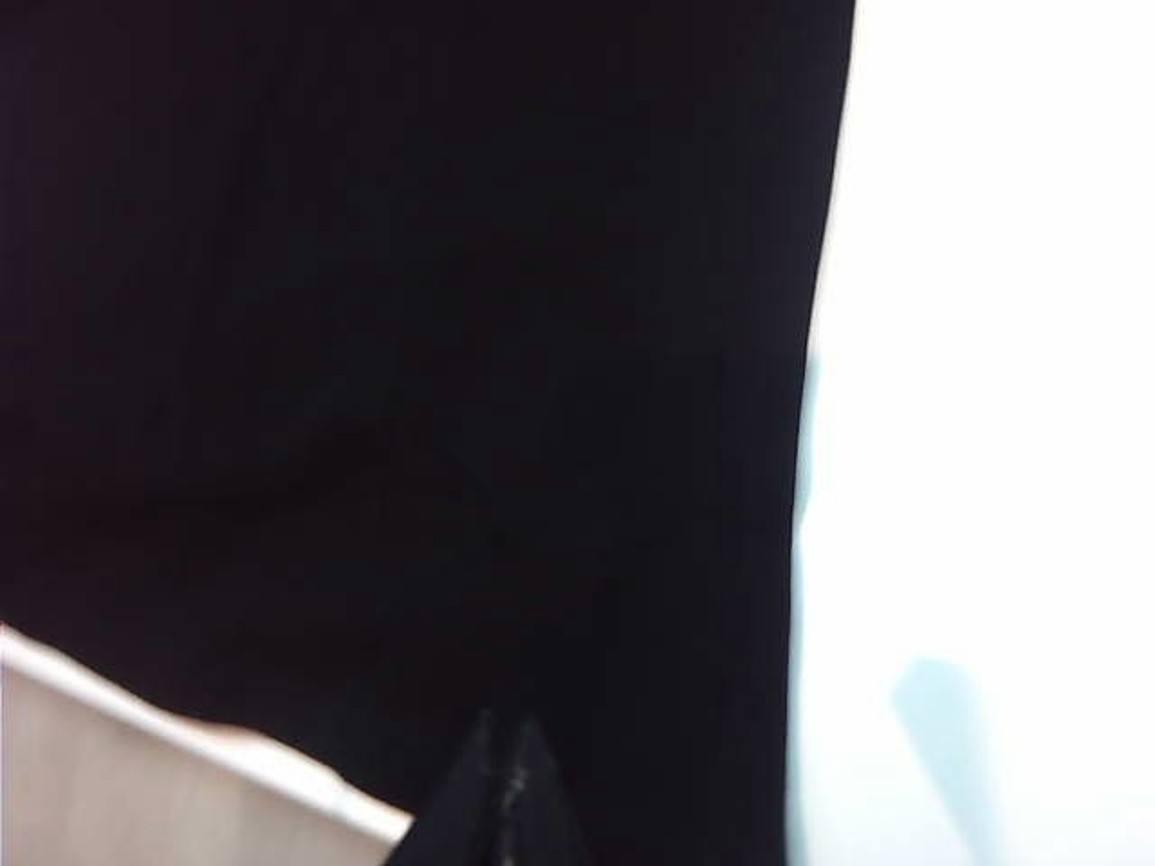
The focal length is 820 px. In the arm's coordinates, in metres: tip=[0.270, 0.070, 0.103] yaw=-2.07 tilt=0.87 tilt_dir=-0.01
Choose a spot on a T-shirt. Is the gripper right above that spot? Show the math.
T-shirt: at (414, 361)
Spot straight below the gripper: (753, 685)
Gap right in the picture: about -0.091 m
Gap up in the picture: about 0.078 m
Picture right, in the arm's axes = (cos(yaw), sin(yaw)) = (cos(-2.07), sin(-2.07)) = (-0.479, -0.878)
Picture up, in the arm's axes = (-sin(yaw), cos(yaw)) = (0.878, -0.479)
Move = gap right * picture right + gap up * picture up = -0.091 * (-0.479, -0.878) + 0.078 * (0.878, -0.479) = (0.112, 0.043) m
Target = tip + move = (0.270, 0.070) + (0.112, 0.043) = (0.382, 0.113) m
Length of the move = sqrt(0.112^2 + 0.043^2) = 0.120 m
Lined up (within 0.02 m)? 0.120 >= 0.02, so no
